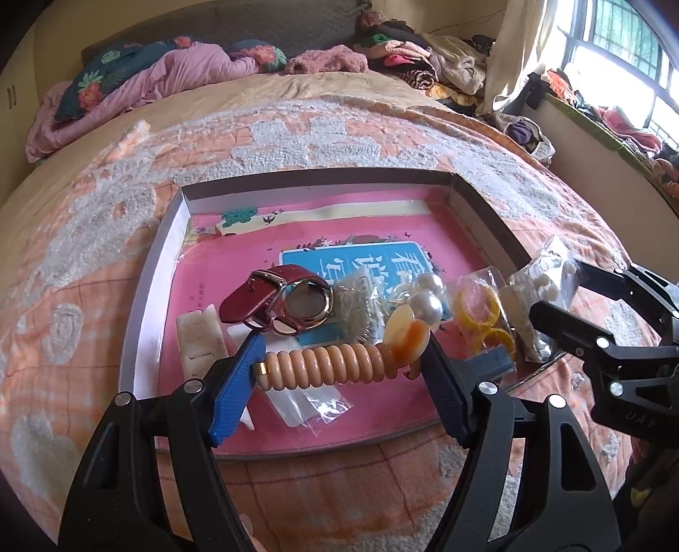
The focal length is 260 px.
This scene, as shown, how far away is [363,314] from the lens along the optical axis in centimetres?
15.3

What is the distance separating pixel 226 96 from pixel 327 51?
0.752 m

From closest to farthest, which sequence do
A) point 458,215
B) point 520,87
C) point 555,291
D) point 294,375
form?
point 294,375 < point 555,291 < point 458,215 < point 520,87

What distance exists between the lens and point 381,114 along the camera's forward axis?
520 millimetres

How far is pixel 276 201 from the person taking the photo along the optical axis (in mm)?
249

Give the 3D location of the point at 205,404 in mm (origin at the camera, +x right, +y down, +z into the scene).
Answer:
(-41, 42, 66)

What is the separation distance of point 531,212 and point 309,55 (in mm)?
1293

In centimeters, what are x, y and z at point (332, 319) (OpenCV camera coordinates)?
(-0.4, 3.2, 17.1)

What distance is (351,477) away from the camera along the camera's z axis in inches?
4.32

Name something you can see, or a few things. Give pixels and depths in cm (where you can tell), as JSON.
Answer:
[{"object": "barred window", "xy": [628, 47]}, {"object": "window ledge", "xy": [598, 129]}, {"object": "pale curtain", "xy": [522, 47]}, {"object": "orange-and-white tufted bedspread", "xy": [323, 136], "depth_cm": 39.3}]

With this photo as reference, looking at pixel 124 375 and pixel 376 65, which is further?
pixel 376 65

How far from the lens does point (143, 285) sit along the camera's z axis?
0.143 metres

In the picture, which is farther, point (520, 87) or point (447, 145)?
point (520, 87)

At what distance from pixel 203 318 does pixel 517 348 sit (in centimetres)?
20.8

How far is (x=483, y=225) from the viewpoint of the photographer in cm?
23.4

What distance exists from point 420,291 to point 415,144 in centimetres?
35.1

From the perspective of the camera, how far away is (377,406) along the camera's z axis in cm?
13.8

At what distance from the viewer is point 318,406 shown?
12.4 cm
